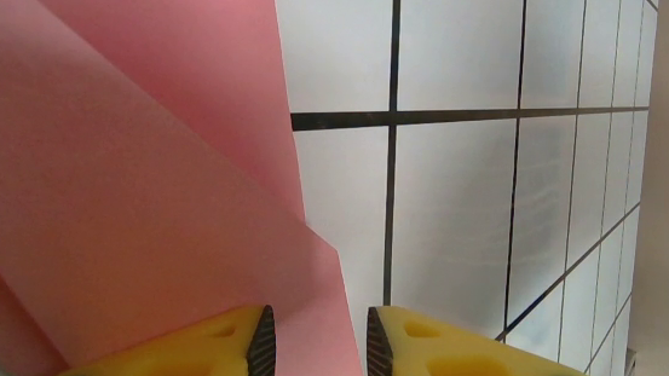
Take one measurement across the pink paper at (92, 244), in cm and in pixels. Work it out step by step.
Actual size ~ 3.4 cm
Edge pixels: (33, 315), (189, 129)
Apparent size = sqrt((189 - 33)**2 + (315 - 129)**2) = 243 px
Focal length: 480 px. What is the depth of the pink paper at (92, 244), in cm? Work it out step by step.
Depth = focal length * actual size / apparent size = 480 * 3.4 / 243 = 6.7 cm
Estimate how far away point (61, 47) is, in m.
0.062
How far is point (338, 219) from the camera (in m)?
0.118
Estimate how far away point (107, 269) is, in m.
0.069
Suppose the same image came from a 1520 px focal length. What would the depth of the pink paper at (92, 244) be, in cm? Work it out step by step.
Depth = focal length * actual size / apparent size = 1520 * 3.4 / 243 = 21.3 cm
